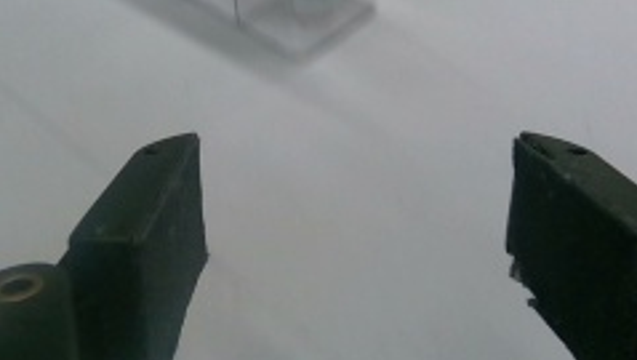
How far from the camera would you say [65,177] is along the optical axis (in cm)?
22.1

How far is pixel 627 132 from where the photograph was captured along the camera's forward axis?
0.784ft

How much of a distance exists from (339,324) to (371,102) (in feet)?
0.333

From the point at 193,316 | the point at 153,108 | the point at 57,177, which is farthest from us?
the point at 153,108

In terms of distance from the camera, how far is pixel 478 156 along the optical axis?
22.9 cm

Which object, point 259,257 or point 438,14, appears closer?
point 259,257

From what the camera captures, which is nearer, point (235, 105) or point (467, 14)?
point (235, 105)

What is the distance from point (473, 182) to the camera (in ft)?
0.725

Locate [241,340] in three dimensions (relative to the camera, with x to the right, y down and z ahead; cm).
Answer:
(-2.4, 4.9, 18.2)

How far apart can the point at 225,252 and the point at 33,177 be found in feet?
0.277

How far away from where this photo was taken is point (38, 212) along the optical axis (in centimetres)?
21.1

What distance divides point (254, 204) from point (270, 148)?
28mm

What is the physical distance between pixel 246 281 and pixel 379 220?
0.052 meters

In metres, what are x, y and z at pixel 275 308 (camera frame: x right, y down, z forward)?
(-0.014, 0.041, 0.189)

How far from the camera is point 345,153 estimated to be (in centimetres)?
22.9

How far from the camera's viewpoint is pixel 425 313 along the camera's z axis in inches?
7.41

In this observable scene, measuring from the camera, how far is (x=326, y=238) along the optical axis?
205 millimetres

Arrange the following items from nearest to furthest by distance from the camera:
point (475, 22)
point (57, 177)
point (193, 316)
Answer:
1. point (193, 316)
2. point (57, 177)
3. point (475, 22)

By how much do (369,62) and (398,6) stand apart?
4.8 cm

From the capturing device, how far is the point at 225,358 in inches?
7.02

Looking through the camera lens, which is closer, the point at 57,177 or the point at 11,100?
the point at 57,177

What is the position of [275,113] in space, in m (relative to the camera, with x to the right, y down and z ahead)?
(-0.018, -0.028, 0.243)

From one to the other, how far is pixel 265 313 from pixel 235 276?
0.055 feet
